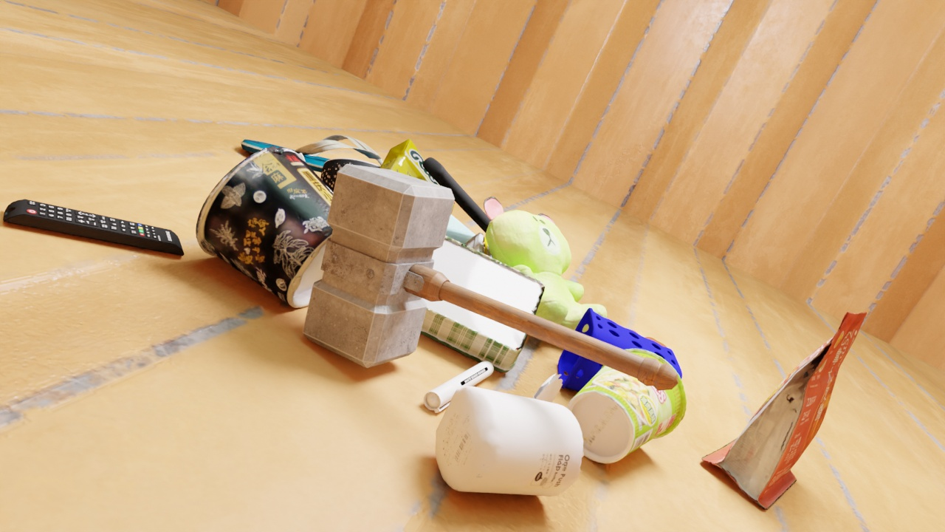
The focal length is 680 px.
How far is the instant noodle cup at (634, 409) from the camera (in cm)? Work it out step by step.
Edges: (567, 406), (686, 405)
Physical size across the view ~ 11.8 cm
Apparent size = sqrt((686 - 567)**2 + (406 - 405)**2) = 119 px
Depth = focal length * physical size / apparent size = 680 * 11.8 / 119 = 67.4 cm
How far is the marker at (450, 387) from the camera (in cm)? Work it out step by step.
Edges: (425, 408), (490, 362)
Physical size across the view ~ 7.7 cm
Apparent size = sqrt((490 - 425)**2 + (408 - 362)**2) = 80 px
Depth = focal length * physical size / apparent size = 680 * 7.7 / 80 = 65.5 cm
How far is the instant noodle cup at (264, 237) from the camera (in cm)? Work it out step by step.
Edges: (205, 199), (322, 273)
Physical size across the view ~ 13.6 cm
Apparent size = sqrt((322 - 205)**2 + (273 - 199)**2) = 138 px
Depth = focal length * physical size / apparent size = 680 * 13.6 / 138 = 67.0 cm
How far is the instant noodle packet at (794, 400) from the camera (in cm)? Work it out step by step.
Edges: (712, 465), (865, 313)
Physical size across the view ~ 24.1 cm
Apparent size = sqrt((865 - 712)**2 + (465 - 313)**2) = 216 px
Depth = focal length * physical size / apparent size = 680 * 24.1 / 216 = 75.9 cm
